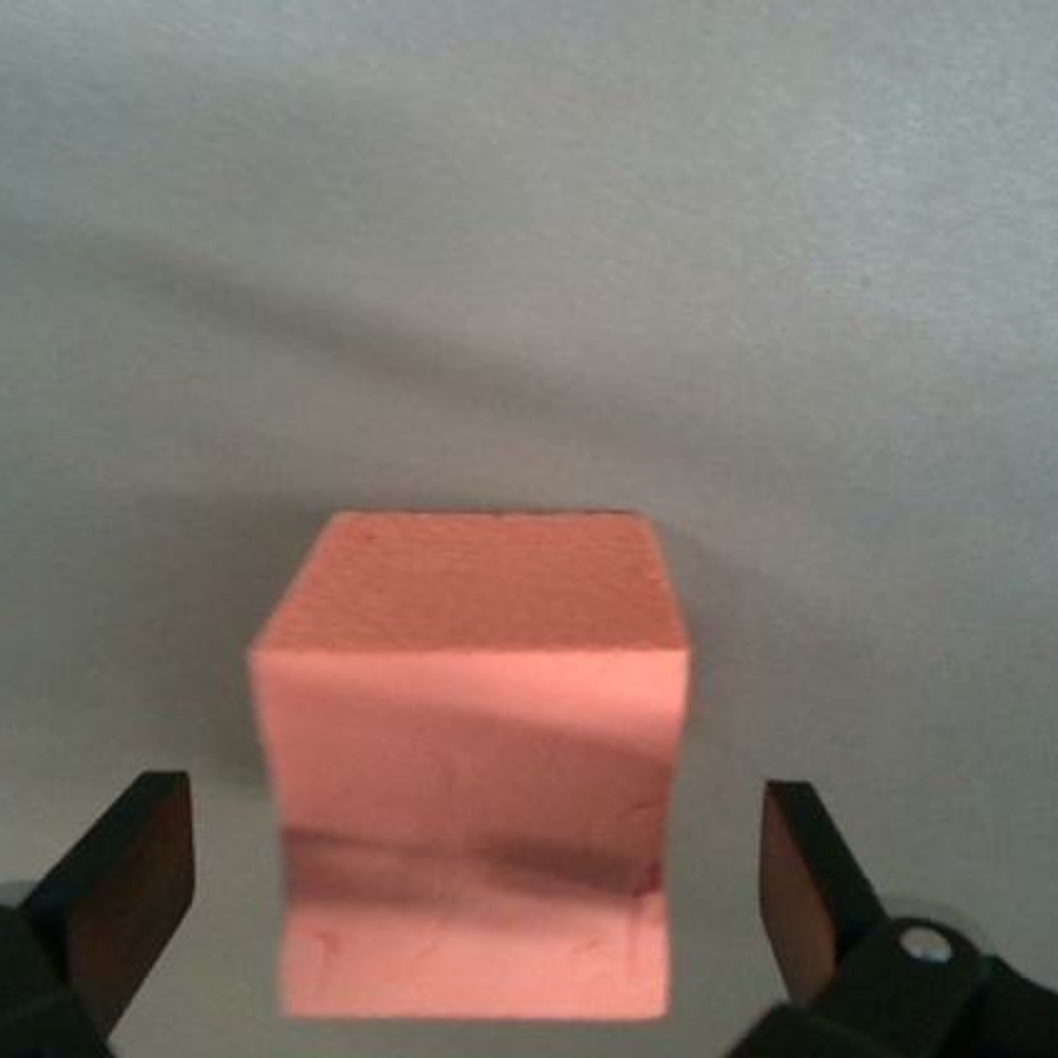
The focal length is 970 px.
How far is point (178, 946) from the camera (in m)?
0.209
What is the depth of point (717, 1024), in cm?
21.2
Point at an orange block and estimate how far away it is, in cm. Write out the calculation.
Location: (467, 672)
Edges: (270, 766), (672, 766)
Span in pixels = 672 − 270 = 402 px
Physical span ≈ 5.2 cm
Distance from the camera = focal length × physical span / span in pixels = 970 × 5.2 / 402 = 12.5 cm
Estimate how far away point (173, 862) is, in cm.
14.5
